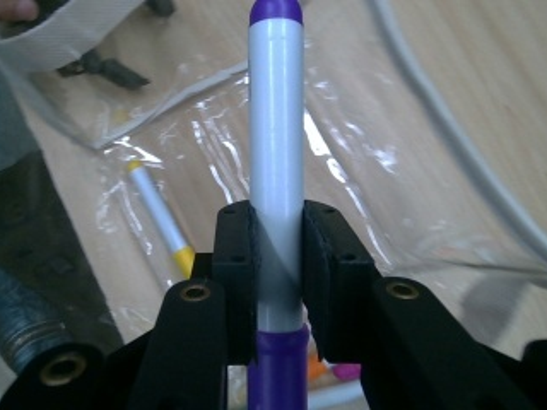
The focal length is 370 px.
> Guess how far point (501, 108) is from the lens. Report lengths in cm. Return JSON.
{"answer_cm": 37.9}
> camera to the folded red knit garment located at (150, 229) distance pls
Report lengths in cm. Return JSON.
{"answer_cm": null}
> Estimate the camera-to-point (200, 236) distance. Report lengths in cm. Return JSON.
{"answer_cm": 32.2}
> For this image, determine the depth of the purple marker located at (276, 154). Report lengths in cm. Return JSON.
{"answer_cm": 10.3}
